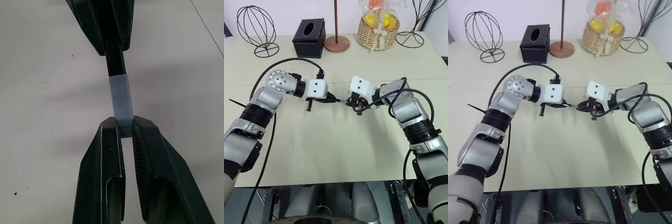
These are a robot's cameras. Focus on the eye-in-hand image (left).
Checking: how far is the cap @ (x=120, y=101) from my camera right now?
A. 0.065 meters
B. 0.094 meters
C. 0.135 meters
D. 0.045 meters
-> B
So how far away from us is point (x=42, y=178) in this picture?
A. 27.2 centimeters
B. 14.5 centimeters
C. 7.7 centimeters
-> B
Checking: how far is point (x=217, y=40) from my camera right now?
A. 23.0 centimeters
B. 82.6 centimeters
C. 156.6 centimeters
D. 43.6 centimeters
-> A
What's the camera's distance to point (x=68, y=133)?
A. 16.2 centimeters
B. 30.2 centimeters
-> A
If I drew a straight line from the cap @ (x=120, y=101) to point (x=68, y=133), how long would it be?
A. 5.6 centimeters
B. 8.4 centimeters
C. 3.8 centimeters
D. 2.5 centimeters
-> B
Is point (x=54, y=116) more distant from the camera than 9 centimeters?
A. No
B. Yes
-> B
